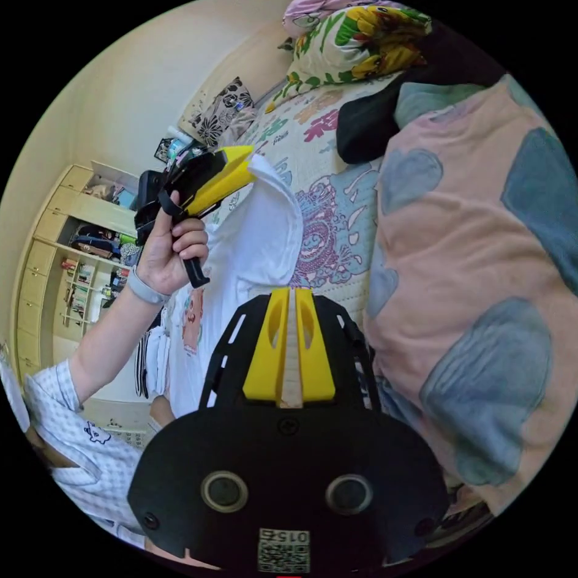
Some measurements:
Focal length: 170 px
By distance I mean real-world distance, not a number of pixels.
### Can you measure the spot at pixel column 341, row 262 to the spot at pixel column 395, row 406? Roughly is fine.
Approx. 14 cm.

### Can you measure the spot at pixel column 218, row 428 to the spot at pixel column 241, row 292? Roughly is fine.
Approx. 24 cm.

### Can you measure the spot at pixel column 199, row 255 to the spot at pixel column 385, row 398? Roughly is fine.
Approx. 25 cm.

